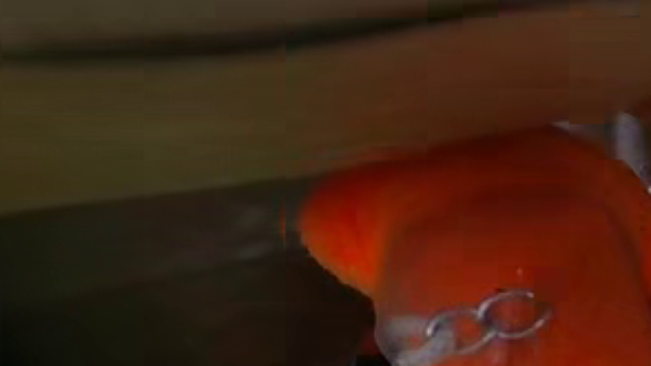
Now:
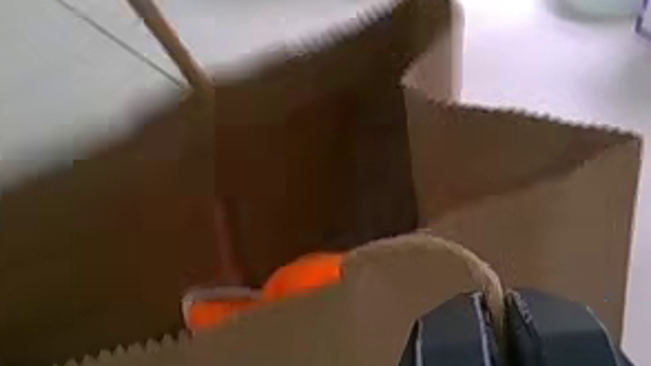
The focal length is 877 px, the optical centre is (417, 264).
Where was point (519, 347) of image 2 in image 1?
on the gripper
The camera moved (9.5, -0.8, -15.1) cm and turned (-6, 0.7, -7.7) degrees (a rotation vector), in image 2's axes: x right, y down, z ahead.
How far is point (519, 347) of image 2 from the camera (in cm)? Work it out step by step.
Match in image 1: it moves with the camera, so can't triangulate
Estimated depth ≈ 8.2 cm
